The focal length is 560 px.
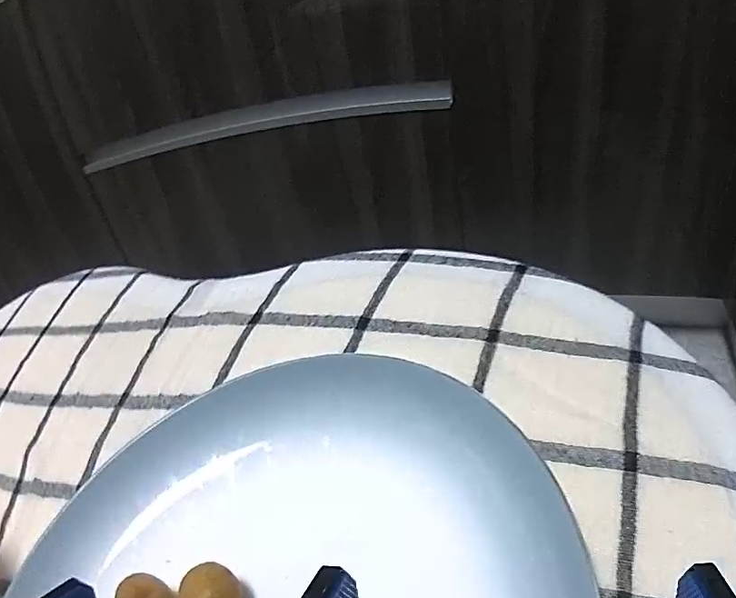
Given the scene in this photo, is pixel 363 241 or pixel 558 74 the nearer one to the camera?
pixel 558 74

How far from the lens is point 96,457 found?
0.812ft

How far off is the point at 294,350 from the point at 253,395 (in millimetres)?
49

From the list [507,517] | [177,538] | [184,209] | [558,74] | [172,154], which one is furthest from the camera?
[184,209]

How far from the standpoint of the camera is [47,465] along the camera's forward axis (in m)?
0.254

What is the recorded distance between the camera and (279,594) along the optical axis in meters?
0.170

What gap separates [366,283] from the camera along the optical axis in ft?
0.948

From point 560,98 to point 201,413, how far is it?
0.572 m

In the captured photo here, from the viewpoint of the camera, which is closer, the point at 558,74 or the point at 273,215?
the point at 558,74

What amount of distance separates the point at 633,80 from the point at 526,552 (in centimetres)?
60.5

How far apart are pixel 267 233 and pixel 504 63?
0.427 metres

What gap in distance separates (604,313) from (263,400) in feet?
0.506

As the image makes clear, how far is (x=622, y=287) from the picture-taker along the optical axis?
0.778m

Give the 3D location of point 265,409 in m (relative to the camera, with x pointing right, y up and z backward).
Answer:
(-0.041, -0.041, -0.216)

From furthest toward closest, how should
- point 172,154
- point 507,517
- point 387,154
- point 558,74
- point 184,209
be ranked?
point 184,209 > point 172,154 > point 387,154 > point 558,74 > point 507,517

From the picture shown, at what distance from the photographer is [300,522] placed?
0.619 feet

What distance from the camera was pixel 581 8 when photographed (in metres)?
0.541

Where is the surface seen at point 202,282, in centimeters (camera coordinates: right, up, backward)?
(-10.2, 1.4, -33.3)

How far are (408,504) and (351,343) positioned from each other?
0.093 meters

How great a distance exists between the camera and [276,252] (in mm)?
878

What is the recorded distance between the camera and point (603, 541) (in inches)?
6.26

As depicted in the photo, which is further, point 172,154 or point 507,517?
point 172,154

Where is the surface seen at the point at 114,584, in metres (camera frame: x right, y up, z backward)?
(-0.108, -0.102, -0.185)
